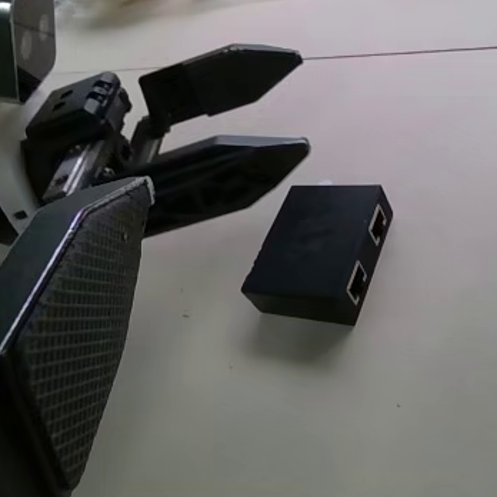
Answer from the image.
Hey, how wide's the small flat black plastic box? approx. 4.8 centimetres
